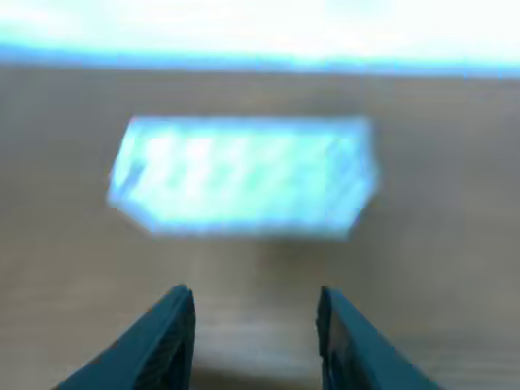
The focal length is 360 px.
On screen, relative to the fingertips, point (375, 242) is higher.
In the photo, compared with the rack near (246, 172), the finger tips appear lower.
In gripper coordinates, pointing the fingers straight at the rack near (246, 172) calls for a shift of 0.3 inches to the left and 1.2 inches down.
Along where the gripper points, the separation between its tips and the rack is 6.2 inches.
